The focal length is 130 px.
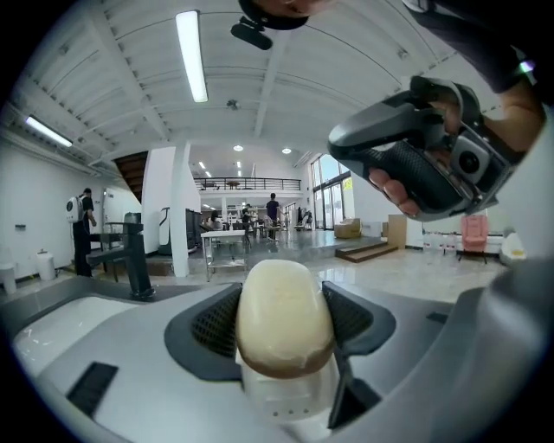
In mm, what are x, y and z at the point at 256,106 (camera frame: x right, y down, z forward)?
(-366, -1899, 1760)

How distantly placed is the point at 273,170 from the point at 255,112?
4580 mm

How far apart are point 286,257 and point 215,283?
1.454m

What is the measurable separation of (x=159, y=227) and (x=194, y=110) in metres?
2.405

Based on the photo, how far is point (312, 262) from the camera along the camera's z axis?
2.759m

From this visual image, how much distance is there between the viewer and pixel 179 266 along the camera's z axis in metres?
1.951

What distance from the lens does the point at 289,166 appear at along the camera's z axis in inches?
258.26

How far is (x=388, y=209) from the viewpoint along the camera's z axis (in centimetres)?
333.3

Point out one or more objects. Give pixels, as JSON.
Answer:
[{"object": "soap", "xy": [285, 312]}]

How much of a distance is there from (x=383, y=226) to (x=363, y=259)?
1.851 m

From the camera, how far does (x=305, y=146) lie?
2765 millimetres

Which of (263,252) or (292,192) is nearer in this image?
(263,252)

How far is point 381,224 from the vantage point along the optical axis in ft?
11.626

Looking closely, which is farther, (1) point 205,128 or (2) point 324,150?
(2) point 324,150

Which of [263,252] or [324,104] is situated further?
[263,252]

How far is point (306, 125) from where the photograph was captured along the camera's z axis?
2.319 metres

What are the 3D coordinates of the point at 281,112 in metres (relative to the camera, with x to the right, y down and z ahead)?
(0.056, -1.924, 1.925)

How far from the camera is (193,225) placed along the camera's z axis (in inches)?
114.44
